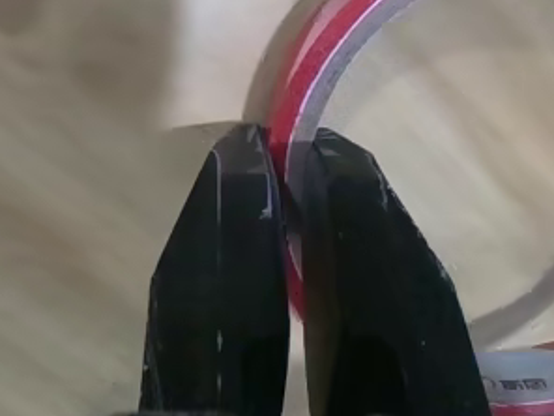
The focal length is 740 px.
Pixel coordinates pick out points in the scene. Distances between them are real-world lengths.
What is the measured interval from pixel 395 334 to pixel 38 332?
65mm

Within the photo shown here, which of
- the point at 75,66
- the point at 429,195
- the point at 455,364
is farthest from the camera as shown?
the point at 429,195

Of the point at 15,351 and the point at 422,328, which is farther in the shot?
the point at 15,351

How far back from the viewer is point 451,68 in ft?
0.446

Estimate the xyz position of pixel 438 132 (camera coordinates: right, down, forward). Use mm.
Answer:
(30, -14, 139)

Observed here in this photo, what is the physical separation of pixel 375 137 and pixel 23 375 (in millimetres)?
73

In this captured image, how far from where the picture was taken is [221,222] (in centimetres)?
9.7

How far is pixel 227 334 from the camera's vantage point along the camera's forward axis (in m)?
0.081

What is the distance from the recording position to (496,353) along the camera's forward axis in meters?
0.159

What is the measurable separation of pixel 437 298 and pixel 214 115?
0.165 feet

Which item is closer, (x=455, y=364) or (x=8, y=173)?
(x=455, y=364)

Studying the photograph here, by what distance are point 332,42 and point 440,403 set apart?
0.199ft

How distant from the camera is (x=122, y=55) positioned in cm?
11.2

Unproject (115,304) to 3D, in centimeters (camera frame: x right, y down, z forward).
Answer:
(-2.7, 1.6, 12.5)

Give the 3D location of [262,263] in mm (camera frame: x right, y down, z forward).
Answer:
(-2, 6, 91)

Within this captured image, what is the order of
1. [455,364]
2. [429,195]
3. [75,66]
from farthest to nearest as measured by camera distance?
[429,195], [75,66], [455,364]

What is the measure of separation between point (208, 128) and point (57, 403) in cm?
5.3

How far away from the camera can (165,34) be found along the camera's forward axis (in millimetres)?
113

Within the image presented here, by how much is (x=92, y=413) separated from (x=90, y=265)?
2.7 centimetres

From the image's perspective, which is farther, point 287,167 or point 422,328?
point 287,167

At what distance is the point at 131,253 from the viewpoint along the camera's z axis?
123 mm

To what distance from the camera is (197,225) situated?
9.7 cm

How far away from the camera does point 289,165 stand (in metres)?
0.121
